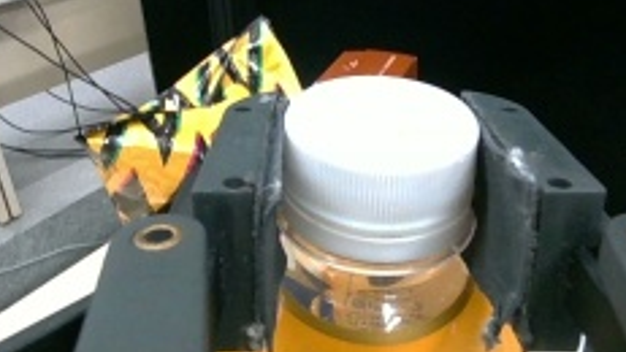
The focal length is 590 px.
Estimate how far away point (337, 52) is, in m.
1.353
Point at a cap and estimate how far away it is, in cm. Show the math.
Position in the image: (380, 150)
Edges: (286, 164), (472, 173)
Span in pixels = √((472 − 286)² + (173 − 164)²) = 186 px
Physical span ≈ 2.7 cm
Distance from the camera = focal length × physical span ÷ span in pixels = 590 × 2.7 ÷ 186 = 8.6 cm
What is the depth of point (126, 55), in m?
1.815
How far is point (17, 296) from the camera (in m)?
1.390
